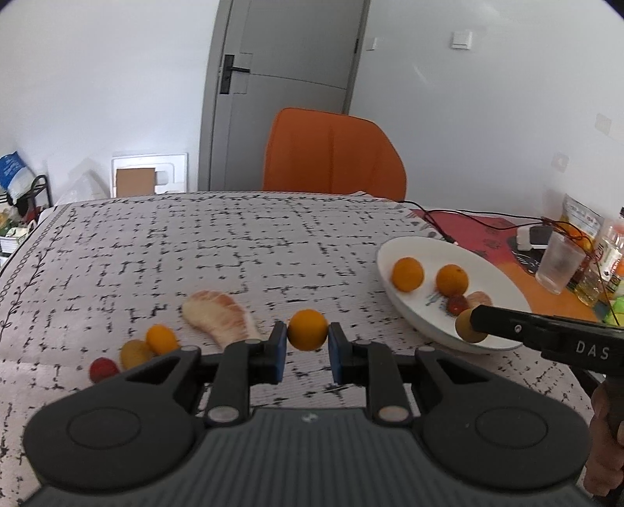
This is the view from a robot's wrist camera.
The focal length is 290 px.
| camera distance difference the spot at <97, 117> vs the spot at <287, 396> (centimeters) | 96 |
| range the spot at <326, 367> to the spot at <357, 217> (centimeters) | 32 |
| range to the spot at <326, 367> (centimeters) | 22 |
